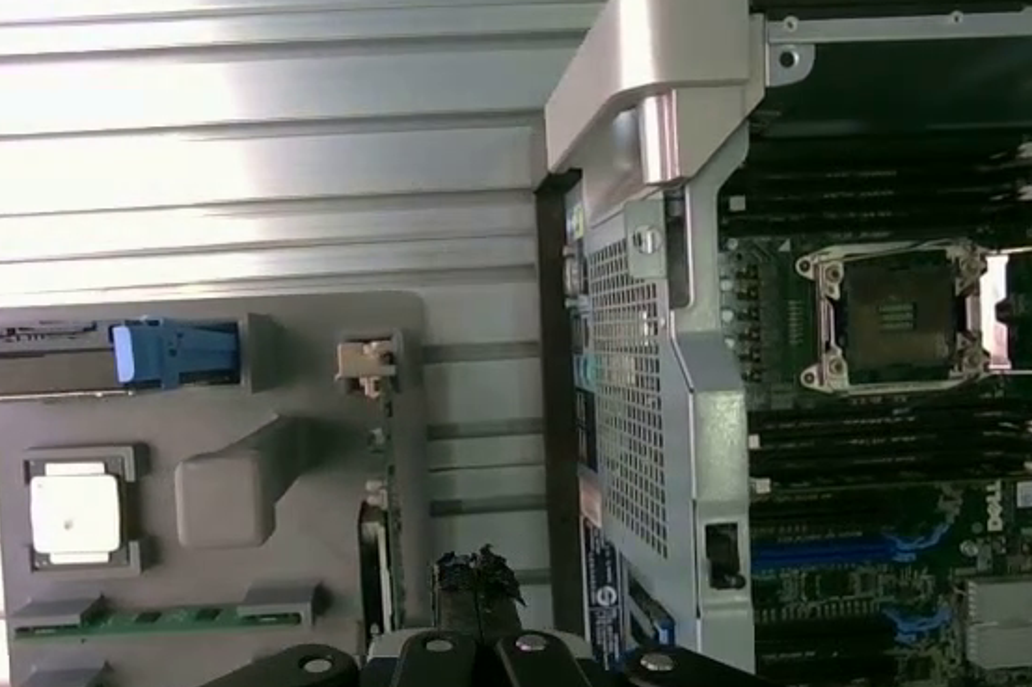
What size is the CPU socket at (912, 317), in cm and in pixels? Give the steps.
Actual span ≈ 8.1 cm
Endpoints: (818, 320), (978, 315)
Span in the image = sqrt((978 - 818)^2 + (320 - 315)^2) = 160 px
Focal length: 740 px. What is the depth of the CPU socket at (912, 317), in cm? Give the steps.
Depth = focal length * actual span / span in the image = 740 * 8.1 / 160 = 37.5 cm
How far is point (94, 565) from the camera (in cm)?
35.8
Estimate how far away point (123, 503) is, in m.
0.36
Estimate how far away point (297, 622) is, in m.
0.35
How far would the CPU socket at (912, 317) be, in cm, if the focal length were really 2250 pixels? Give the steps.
Depth = focal length * actual span / span in the image = 2250 * 8.1 / 160 = 113.9 cm
